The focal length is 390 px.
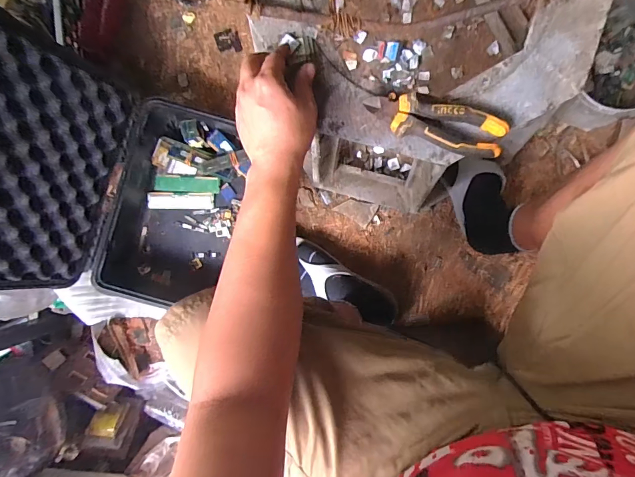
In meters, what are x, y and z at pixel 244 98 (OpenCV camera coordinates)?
(-0.071, -0.138, 0.381)

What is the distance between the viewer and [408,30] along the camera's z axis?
75.1 centimetres

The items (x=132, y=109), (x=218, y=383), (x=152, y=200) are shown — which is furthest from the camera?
(x=152, y=200)

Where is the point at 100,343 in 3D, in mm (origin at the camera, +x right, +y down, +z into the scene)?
(-445, 215, 822)

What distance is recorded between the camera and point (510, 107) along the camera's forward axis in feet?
1.36

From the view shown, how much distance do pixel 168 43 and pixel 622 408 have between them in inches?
36.50

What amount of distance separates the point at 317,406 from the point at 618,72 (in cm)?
77.7

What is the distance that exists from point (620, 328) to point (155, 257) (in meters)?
0.76

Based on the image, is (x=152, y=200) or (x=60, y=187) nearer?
(x=60, y=187)

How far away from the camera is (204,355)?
12.67 inches

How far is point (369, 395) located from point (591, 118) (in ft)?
1.98

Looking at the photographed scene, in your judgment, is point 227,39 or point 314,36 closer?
point 314,36

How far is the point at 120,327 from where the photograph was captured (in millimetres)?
849

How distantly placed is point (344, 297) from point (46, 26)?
0.81 m

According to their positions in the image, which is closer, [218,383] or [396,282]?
[218,383]

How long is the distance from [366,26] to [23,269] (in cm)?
73.7

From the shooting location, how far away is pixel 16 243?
1.958ft

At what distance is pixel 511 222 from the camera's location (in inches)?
23.53

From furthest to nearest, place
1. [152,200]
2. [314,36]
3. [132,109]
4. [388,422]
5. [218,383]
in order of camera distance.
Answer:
[152,200] → [132,109] → [314,36] → [388,422] → [218,383]

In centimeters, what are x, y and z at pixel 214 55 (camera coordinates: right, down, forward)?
(-21.1, -37.9, 80.0)

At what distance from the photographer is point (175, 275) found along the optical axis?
31.90 inches

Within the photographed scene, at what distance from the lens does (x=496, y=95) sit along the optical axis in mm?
416

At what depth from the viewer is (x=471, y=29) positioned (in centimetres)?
73.7
